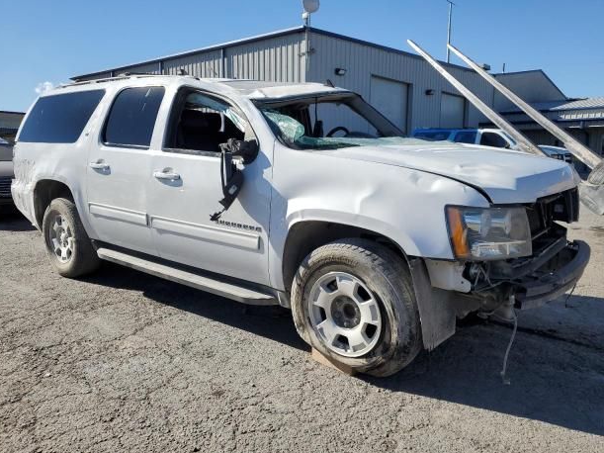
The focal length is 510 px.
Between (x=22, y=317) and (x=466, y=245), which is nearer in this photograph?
(x=466, y=245)

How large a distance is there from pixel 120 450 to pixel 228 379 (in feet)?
2.75

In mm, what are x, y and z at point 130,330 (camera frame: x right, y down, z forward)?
(-1329, 811, 3969)

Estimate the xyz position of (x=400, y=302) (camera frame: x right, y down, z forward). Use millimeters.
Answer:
(563, 430, 2899)

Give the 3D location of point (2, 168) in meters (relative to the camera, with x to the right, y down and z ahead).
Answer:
(-5.68, -1.10, 9.71)

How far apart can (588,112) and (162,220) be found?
24.2 meters

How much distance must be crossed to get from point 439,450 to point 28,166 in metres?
5.00

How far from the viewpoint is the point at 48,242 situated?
5.44m

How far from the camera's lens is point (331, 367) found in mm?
3371

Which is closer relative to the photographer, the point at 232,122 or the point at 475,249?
the point at 475,249

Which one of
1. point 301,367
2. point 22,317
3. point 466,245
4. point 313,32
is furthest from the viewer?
point 313,32

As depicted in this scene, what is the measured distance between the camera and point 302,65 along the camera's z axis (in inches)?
587

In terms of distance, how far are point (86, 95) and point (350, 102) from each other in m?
2.59

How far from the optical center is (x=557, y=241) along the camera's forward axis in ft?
11.7

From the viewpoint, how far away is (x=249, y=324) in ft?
13.6

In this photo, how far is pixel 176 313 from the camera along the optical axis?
14.3 ft

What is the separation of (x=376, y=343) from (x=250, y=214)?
3.92 feet

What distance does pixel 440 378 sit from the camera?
326 centimetres

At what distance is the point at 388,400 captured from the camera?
2.98 m

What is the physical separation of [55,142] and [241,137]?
7.66 feet

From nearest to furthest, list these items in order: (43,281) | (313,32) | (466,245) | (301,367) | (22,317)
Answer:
1. (466,245)
2. (301,367)
3. (22,317)
4. (43,281)
5. (313,32)

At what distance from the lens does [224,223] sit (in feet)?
11.8
